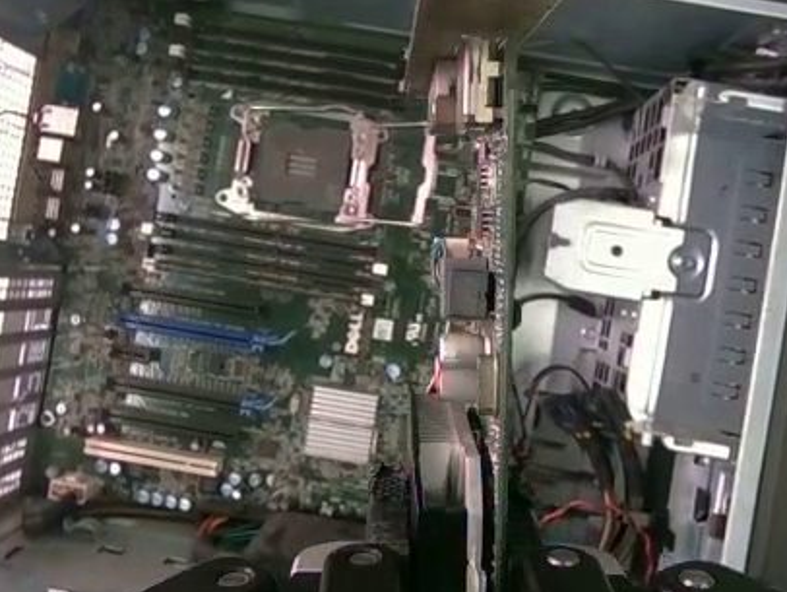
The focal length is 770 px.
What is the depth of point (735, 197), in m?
0.404
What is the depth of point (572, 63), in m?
0.483
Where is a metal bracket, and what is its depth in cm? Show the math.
Pixel: (611, 249)
Edges: (548, 240), (709, 266)
Size in the image = √((709 - 548)² + (266 - 240)²) = 163 px
Physical size ≈ 8.6 cm
Distance from the camera = focal length × physical size / size in the image = 770 × 8.6 / 163 = 40.6 cm
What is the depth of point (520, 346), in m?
0.494
